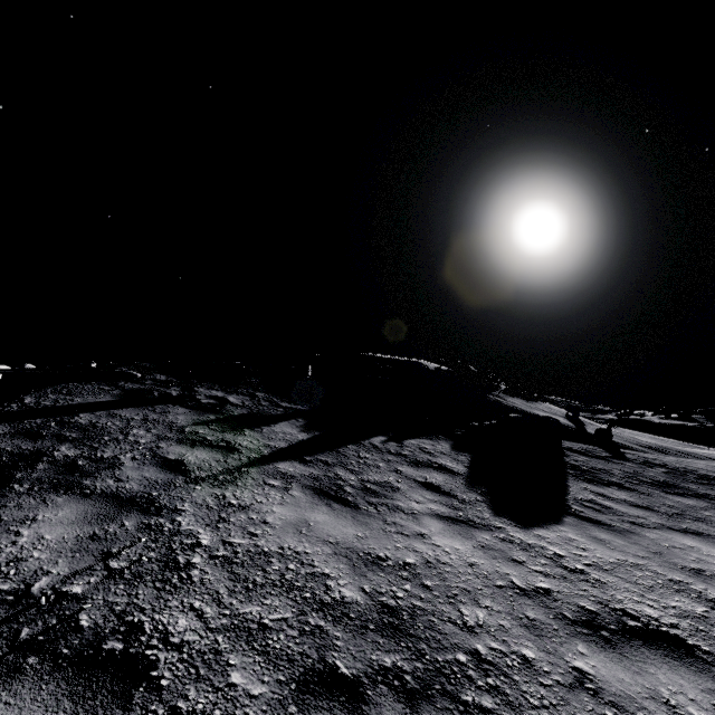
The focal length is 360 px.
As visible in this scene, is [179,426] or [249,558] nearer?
[249,558]

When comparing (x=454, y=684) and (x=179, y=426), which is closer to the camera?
(x=454, y=684)

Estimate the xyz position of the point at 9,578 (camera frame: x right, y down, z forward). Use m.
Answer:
(-2.67, 1.69, 2.75)

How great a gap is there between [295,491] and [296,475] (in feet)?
1.72

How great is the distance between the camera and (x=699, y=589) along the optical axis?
13.0 feet

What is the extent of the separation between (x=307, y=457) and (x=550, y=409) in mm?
16810

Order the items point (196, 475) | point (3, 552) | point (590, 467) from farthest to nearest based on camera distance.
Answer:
point (590, 467) > point (196, 475) > point (3, 552)

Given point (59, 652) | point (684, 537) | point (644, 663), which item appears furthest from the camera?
point (684, 537)

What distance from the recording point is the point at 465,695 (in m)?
2.27

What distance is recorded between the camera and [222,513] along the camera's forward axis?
416 centimetres

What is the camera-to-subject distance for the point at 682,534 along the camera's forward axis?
221 inches

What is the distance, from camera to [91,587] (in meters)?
2.78

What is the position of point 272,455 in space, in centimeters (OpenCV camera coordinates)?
(-150, 172, 629)

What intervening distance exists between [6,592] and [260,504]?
233 centimetres

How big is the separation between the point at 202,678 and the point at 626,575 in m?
4.41

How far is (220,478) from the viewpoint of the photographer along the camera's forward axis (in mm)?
5125

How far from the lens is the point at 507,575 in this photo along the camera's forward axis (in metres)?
3.64

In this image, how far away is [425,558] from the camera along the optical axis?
12.3 feet

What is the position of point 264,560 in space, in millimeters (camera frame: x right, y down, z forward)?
(-883, 1920, 3385)

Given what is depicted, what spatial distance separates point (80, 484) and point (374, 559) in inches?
144

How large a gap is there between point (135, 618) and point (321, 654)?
1346mm

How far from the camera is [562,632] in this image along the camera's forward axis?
292cm

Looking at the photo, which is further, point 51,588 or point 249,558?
point 249,558
